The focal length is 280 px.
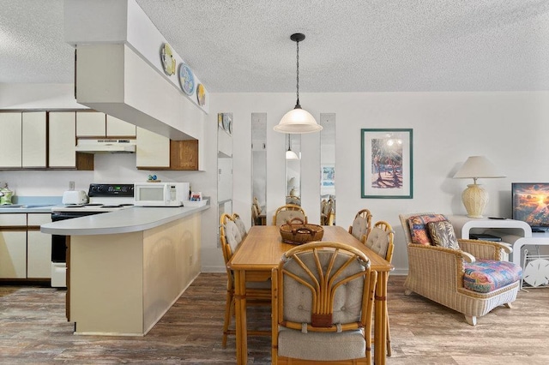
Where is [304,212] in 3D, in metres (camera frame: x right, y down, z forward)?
(0.38, 0.38, 3.53)

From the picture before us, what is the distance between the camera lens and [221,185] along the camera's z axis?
3.91 m

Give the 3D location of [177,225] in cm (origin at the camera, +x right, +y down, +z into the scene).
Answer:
(-102, 45, 295)

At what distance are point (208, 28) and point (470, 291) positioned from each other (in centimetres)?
314

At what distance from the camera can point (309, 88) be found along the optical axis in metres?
3.70

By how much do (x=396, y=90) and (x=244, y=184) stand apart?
7.84 ft

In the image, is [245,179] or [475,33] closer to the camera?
[475,33]

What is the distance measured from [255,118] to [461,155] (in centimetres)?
283

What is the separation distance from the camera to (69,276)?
2.22 metres

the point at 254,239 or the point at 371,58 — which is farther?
the point at 371,58

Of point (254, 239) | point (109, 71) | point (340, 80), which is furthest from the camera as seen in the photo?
point (340, 80)

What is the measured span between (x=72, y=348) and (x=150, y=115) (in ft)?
6.04

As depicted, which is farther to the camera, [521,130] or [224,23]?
[521,130]

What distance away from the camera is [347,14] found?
2113mm

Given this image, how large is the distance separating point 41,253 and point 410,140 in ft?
15.6

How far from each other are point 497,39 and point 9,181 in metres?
5.76

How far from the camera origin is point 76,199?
3.53m

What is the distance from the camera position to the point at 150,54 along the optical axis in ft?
7.32

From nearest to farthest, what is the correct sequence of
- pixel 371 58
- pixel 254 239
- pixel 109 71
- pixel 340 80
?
pixel 109 71, pixel 254 239, pixel 371 58, pixel 340 80

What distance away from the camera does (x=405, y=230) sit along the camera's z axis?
3.14m

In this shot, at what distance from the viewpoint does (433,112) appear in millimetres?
3816

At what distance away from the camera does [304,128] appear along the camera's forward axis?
260 centimetres

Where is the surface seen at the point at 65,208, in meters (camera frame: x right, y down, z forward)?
(-2.35, 0.29, 3.18)
